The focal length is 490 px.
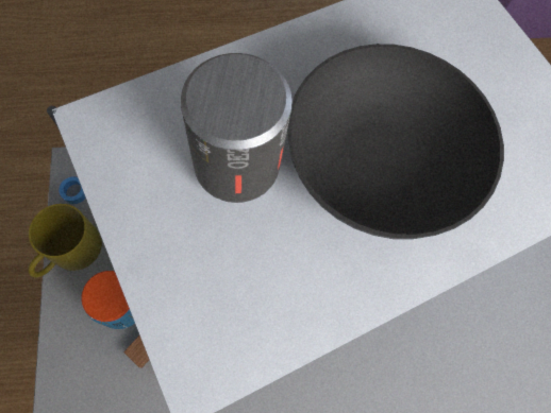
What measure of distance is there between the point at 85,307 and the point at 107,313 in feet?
0.12

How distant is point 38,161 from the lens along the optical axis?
177.1 centimetres

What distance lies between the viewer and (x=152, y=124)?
0.43 meters

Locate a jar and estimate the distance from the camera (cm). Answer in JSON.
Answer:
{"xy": [106, 300], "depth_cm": 74.9}

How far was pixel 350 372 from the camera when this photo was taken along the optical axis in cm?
83.9

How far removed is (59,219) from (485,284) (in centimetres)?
76.9

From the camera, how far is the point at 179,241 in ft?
1.31

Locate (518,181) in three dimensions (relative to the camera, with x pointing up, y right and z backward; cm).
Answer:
(2.3, 21.2, -43.8)

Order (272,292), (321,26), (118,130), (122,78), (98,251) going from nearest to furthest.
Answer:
(272,292)
(118,130)
(321,26)
(98,251)
(122,78)

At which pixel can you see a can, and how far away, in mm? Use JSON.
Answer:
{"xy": [236, 124], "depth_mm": 313}

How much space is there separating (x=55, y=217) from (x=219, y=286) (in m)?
0.56

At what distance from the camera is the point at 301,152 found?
406 mm

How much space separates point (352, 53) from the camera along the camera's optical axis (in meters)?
0.42

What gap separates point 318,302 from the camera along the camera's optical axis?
0.39 m

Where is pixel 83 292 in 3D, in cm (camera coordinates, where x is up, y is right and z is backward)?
(-13.3, -29.6, -75.1)

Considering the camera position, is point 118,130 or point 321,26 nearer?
point 118,130

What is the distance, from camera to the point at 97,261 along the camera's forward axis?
0.87m

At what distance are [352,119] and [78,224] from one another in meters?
0.63

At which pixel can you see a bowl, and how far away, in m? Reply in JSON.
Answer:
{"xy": [395, 141], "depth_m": 0.438}

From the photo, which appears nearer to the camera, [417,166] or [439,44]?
[417,166]
